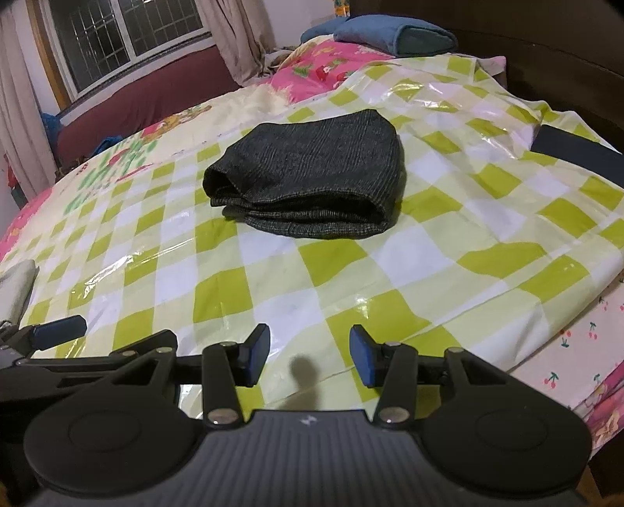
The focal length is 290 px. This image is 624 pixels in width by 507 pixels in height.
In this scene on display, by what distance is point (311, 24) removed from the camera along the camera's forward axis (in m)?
1.65

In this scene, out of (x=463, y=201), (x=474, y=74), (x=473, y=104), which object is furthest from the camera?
(x=474, y=74)

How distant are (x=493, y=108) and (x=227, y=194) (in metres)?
0.47

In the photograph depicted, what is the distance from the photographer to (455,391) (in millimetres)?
62

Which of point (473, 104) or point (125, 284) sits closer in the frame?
point (125, 284)

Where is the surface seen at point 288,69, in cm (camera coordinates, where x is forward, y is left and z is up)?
(80.6, 6.9, 63.5)

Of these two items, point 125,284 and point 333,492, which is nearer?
point 333,492

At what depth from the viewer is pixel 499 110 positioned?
0.38m

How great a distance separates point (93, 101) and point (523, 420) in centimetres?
262.3

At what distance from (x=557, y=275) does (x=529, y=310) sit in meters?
0.04

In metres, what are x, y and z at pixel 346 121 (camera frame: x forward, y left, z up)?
(0.376, -0.051, 0.199)

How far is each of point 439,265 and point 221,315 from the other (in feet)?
0.59

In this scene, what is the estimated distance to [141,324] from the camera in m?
0.25

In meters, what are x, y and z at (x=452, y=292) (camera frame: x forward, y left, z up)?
(0.180, -0.097, -0.020)

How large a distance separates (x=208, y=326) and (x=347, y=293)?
11.9cm

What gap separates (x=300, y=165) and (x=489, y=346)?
28.4 centimetres

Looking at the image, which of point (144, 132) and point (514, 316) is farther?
point (144, 132)

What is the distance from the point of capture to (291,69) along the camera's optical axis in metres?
0.79

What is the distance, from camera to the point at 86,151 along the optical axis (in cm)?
158.8

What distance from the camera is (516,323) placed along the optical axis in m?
0.12

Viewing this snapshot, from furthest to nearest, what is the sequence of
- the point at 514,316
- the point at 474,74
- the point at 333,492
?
1. the point at 474,74
2. the point at 514,316
3. the point at 333,492

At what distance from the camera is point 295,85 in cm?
68.8

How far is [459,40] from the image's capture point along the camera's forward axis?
56.4 centimetres
